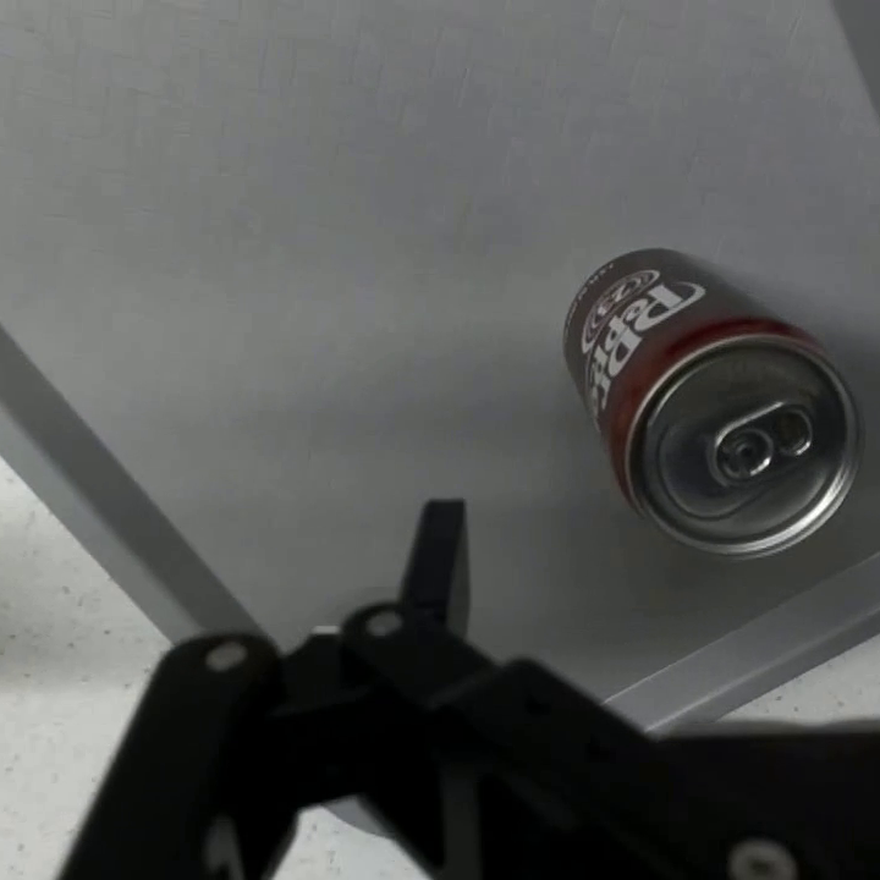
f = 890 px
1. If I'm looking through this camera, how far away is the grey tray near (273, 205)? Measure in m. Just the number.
0.271
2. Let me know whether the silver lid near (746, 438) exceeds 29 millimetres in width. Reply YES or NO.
YES
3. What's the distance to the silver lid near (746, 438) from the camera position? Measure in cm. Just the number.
19.7
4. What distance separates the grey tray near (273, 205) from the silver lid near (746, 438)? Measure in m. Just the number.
0.162
